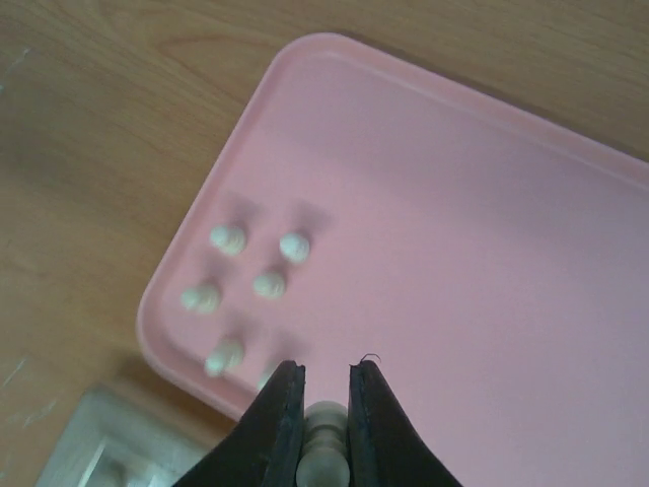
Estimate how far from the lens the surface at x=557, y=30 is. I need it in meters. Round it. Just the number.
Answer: 0.24
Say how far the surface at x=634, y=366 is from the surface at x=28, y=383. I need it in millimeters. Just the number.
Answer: 344
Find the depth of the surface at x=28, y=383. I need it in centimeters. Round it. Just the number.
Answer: 24
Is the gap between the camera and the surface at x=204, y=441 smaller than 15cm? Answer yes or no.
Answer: no
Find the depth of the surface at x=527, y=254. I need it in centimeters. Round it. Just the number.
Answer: 22
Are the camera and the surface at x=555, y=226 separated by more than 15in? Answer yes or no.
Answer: no
